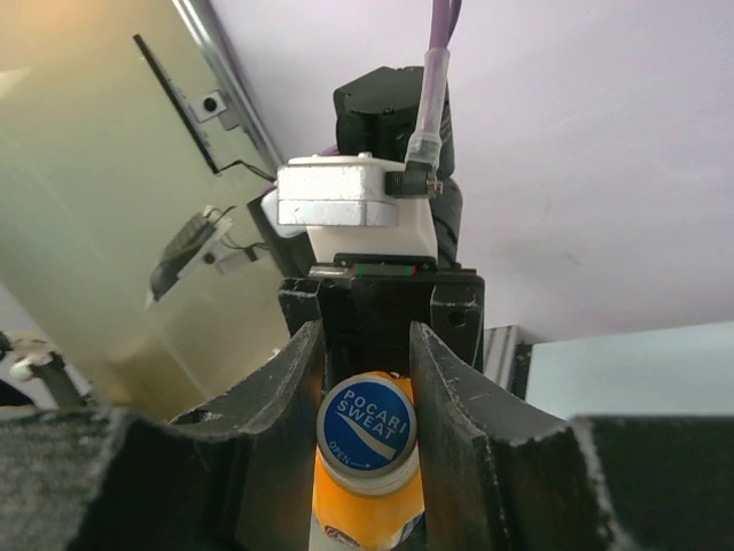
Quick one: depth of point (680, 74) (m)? 0.541 m
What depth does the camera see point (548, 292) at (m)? 0.768 m
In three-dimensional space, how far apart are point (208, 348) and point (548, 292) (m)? 1.214 m
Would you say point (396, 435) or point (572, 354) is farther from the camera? point (572, 354)
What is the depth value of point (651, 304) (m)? 0.708 m
